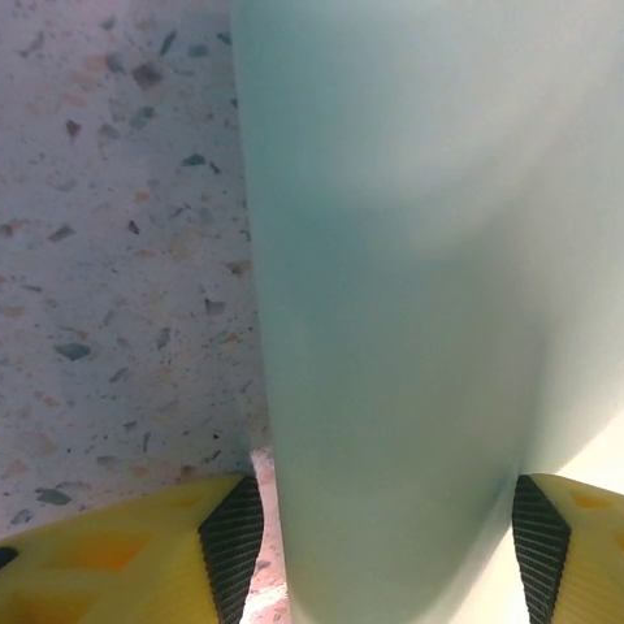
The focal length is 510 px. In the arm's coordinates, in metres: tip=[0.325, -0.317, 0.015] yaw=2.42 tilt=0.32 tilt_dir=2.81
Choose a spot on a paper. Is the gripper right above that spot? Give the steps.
Paper: at (482, 260)
Spot straight below the gripper: (379, 484)
Offset right in the image ≈ 0.018 m
Offset up in the image ≈ 0.043 m
Image right, in the arm's axes = (cos(yaw), sin(yaw)) = (cos(2.42), sin(2.42)) = (-0.751, 0.661)
Image up, in the arm's axes = (-sin(yaw), cos(yaw)) = (-0.661, -0.751)
Move = offset right × image right + offset up × image up = 0.018 × (-0.751, 0.661) + 0.043 × (-0.661, -0.751) = (-0.042, -0.020) m
New position = tip + move = (0.325, -0.317) + (-0.042, -0.020) = (0.283, -0.337) m
Length of the move = √((-0.042)² + (-0.020)²) = 0.047 m
Lined up (within 0.02 m)? 0.047 ≥ 0.02, so no
